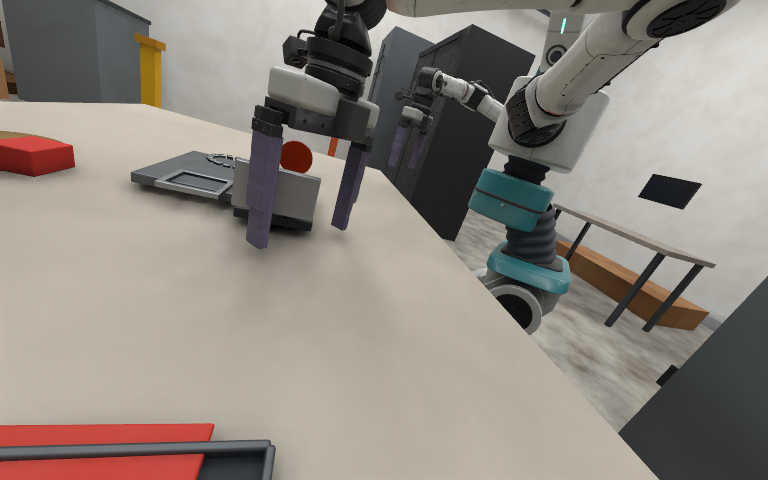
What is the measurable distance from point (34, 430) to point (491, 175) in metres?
0.777

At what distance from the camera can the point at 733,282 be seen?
317.1 centimetres

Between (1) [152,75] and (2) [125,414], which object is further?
(1) [152,75]

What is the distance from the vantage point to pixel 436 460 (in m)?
0.166

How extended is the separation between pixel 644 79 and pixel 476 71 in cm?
406.9

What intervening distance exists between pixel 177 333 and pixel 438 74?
870 mm

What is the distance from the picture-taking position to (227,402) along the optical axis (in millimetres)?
160

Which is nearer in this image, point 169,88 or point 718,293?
point 718,293

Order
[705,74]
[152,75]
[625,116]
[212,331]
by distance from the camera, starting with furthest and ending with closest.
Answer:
[625,116], [705,74], [152,75], [212,331]

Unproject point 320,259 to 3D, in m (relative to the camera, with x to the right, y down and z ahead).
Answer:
(-0.079, 0.024, 0.342)

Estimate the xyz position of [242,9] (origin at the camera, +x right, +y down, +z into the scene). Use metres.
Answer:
(-2.176, -3.545, 4.232)

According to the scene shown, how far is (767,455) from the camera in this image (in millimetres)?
504

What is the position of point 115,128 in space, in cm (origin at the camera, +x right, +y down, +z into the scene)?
(-56.4, -23.4, 57.8)

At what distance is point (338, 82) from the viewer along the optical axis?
0.888 feet

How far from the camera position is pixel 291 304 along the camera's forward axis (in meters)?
0.252

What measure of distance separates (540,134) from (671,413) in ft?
2.323

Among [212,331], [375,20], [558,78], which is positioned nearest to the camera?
[212,331]

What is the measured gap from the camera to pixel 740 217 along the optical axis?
321.5 centimetres

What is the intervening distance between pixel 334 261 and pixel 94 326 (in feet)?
0.698

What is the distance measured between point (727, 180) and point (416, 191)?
12.808 ft

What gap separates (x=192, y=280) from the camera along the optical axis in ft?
0.792

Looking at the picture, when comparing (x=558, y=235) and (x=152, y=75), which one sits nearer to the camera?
(x=152, y=75)

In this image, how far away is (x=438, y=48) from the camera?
299.7cm
